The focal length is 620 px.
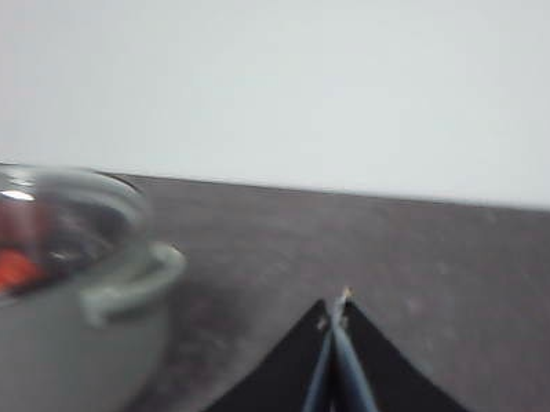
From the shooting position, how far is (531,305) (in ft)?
1.818

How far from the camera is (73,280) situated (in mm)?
380

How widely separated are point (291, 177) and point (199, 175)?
140 mm

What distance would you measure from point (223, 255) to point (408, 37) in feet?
1.107

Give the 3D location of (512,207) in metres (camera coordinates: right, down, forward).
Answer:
(0.301, 0.002, 0.766)

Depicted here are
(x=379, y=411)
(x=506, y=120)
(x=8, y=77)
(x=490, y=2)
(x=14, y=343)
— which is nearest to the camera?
(x=379, y=411)

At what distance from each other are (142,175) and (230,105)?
19.5cm

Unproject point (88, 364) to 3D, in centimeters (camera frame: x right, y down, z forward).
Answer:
(-11.3, 9.7, 39.6)

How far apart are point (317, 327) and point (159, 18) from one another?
772 millimetres

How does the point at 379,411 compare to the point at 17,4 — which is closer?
the point at 379,411

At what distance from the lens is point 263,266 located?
0.662 m

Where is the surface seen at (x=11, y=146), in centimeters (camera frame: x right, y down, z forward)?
(-39.8, -9.1, 99.1)

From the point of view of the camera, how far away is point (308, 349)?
0.104 metres

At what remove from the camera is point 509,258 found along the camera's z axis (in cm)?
63.8

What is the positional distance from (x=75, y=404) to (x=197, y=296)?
0.224m

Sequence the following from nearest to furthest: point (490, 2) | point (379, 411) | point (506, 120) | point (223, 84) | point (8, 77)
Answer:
point (379, 411)
point (490, 2)
point (506, 120)
point (223, 84)
point (8, 77)

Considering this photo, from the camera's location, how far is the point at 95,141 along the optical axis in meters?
0.944

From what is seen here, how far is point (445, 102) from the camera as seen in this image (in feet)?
2.469

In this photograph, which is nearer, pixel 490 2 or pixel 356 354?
pixel 356 354

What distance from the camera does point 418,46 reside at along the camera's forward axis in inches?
28.80

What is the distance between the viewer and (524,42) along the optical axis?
0.686m

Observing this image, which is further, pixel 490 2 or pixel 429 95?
pixel 429 95
